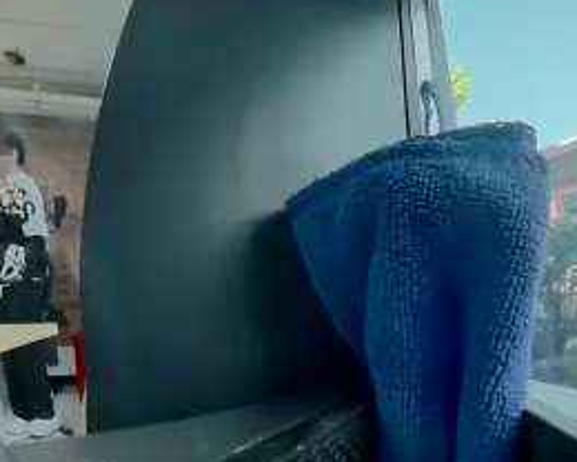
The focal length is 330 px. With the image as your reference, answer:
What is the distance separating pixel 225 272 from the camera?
10.6cm

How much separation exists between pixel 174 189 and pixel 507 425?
10.7cm

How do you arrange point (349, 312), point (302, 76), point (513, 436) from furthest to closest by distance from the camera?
point (302, 76) → point (349, 312) → point (513, 436)

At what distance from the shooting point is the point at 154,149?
0.342 feet

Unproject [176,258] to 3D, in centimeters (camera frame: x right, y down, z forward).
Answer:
(-3.2, 0.8, 10.1)

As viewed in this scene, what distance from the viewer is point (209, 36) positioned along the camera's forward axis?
0.372 feet

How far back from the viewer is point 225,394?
3.99 inches

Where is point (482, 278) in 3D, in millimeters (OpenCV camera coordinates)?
(41, 11, 63)

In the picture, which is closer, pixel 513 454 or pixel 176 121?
pixel 513 454

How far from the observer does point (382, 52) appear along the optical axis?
0.448ft

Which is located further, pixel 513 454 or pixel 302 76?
pixel 302 76

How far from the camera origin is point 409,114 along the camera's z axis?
135 mm

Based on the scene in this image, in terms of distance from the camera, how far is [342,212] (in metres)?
0.09

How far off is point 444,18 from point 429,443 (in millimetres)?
192

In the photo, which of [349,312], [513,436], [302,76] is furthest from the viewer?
[302,76]

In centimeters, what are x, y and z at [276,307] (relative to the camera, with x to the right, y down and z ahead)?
(-0.4, 2.4, 10.9)

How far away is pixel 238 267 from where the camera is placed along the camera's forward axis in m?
0.11

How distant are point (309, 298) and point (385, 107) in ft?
0.27

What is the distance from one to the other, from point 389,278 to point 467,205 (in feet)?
0.08

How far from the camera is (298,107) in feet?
0.40

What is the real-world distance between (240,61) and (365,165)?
63mm

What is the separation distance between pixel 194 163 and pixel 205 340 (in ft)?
0.17
